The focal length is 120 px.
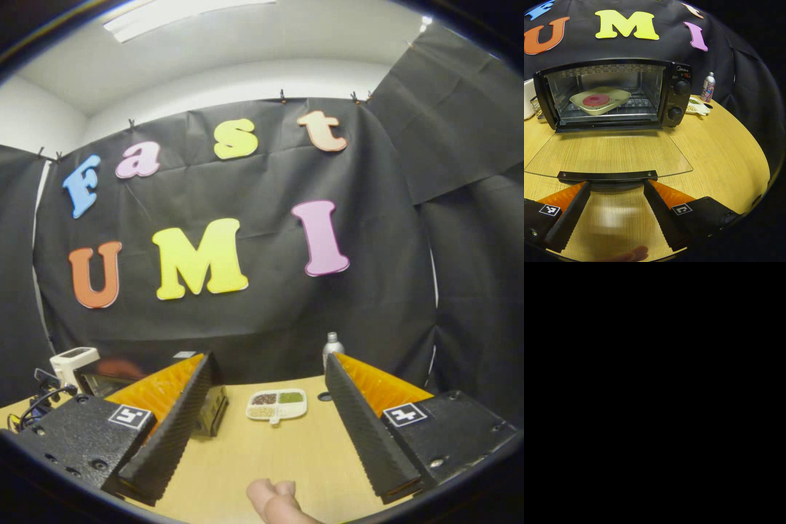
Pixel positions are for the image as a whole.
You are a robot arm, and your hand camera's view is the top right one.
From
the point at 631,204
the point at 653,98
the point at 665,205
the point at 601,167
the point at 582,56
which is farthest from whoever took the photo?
the point at 582,56

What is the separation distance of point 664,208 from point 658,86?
243 millimetres

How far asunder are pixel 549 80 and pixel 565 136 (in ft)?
0.536

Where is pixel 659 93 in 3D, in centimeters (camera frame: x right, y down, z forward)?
(1.5, -9.0, 24.2)

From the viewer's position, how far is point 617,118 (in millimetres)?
266

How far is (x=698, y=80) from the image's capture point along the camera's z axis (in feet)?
2.189

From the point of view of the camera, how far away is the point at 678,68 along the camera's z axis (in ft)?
0.645

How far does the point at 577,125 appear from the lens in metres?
0.229

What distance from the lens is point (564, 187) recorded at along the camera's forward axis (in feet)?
0.420

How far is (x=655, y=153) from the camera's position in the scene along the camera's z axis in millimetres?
240

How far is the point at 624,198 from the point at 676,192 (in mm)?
92

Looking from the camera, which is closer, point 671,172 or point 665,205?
point 665,205

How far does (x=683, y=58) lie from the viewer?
547 mm

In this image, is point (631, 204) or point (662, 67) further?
point (662, 67)

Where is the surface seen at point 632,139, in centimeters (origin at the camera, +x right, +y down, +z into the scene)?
(-5.3, 2.3, 26.2)

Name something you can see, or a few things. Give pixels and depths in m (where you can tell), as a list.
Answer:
- cream tray (619, 96): 0.303 m
- small bottle (708, 86): 0.495 m
- white divided dish (697, 107): 0.445 m
- small wire rack (537, 107)
- black electric oven (677, 94): 0.236 m

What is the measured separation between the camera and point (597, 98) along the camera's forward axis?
280mm

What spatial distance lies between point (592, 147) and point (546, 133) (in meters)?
0.161
